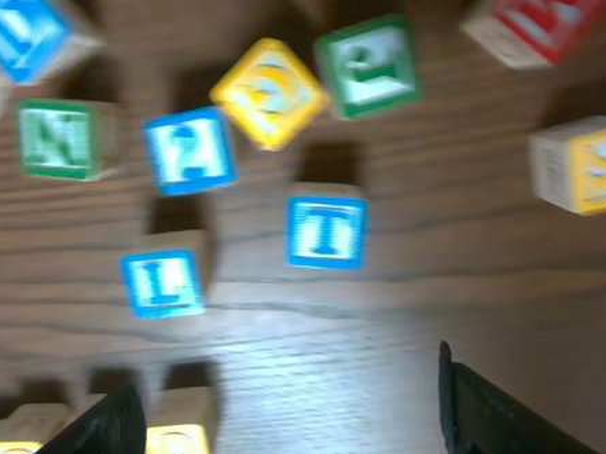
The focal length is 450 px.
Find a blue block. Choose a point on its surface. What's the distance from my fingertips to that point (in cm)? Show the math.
Where the fingertips would meet: at (277, 409), depth ≈ 9.5 cm
Blue block: at (187, 136), depth ≈ 17.2 cm
Forward = object depth - fingertip depth = 17.2 - 9.5 = 7.7 cm
Right of the fingertips ≈ -3.5 cm
Down from the fingertips ≈ -7.7 cm
Distance = sqrt(forward^2 + right^2 + down^2) = sqrt(7.7^2 + (-3.5)^2 + (-7.7)^2) = 11.4 cm
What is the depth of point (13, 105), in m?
0.201
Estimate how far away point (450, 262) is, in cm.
21.5
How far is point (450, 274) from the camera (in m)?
0.217
